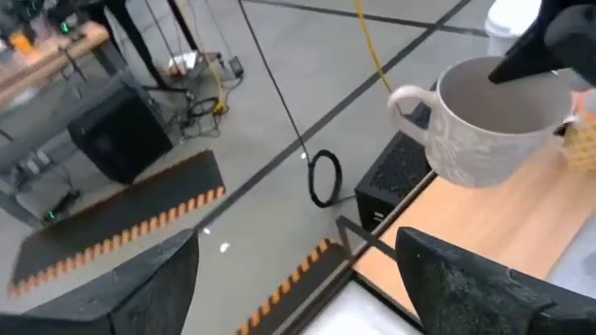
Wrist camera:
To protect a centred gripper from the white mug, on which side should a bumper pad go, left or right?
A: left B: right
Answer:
B: right
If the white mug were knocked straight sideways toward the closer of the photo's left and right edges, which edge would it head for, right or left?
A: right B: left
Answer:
A: right
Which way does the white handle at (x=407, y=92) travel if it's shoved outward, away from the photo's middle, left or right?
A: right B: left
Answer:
A: right
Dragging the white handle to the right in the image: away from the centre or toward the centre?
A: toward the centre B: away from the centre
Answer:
B: away from the centre
